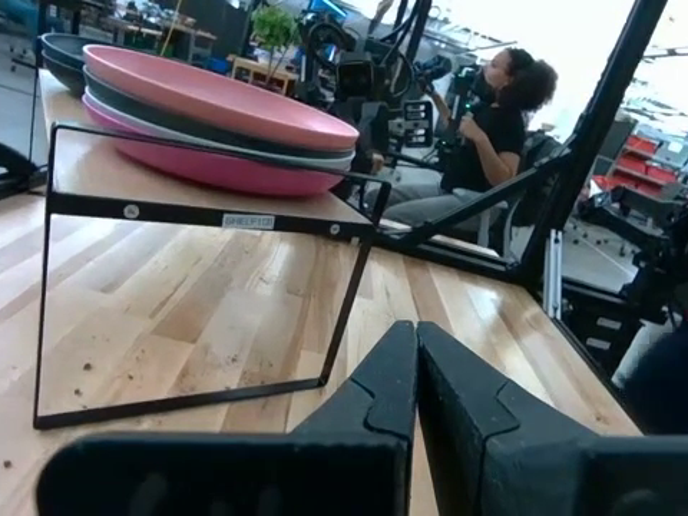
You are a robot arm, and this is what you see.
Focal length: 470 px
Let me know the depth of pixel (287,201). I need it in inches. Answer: 12.9 inches.
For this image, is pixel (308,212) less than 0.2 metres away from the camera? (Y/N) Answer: N.
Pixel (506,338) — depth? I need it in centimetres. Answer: 58.3 centimetres.
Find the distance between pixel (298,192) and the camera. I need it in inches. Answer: 12.8 inches.
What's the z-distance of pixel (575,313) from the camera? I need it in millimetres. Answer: 819 millimetres.
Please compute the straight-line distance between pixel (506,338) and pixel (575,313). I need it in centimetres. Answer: 31.9 centimetres.
